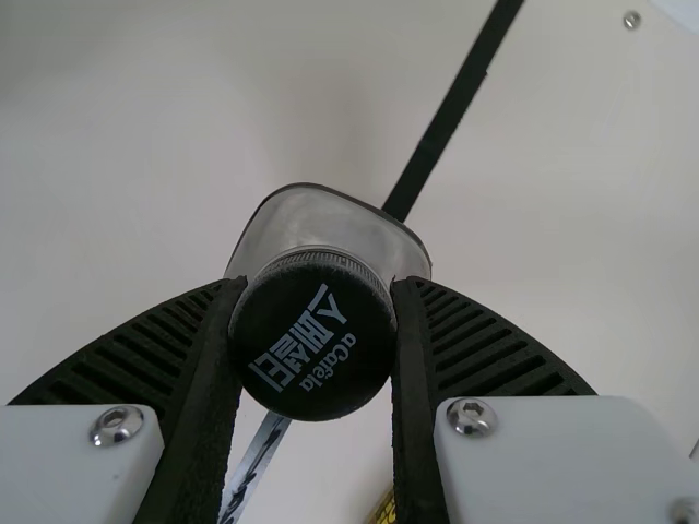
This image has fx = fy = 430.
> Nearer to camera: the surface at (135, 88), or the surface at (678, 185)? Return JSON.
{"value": "surface at (135, 88)"}
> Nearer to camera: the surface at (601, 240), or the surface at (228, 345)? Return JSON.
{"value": "surface at (228, 345)"}
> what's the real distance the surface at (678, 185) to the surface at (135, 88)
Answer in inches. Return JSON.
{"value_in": 16.0}
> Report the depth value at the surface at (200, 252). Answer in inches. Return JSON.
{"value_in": 11.6}
